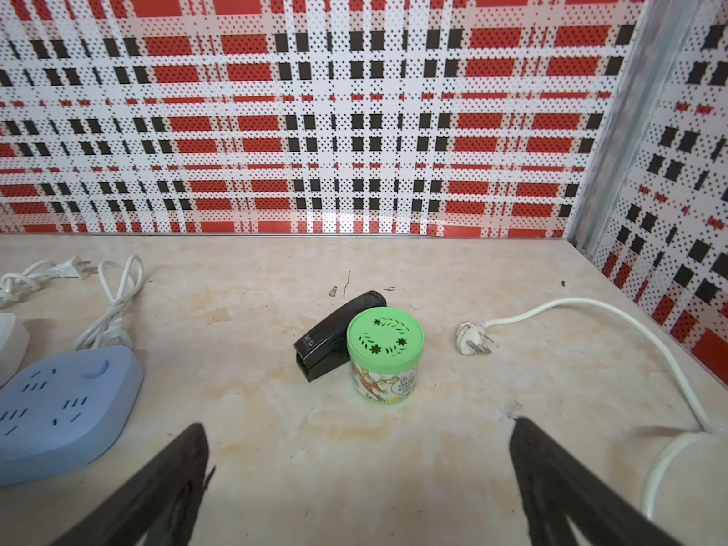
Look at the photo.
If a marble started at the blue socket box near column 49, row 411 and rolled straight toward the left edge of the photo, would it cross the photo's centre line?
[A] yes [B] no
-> [B]
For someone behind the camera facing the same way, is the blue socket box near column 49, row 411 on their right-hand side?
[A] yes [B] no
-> [B]
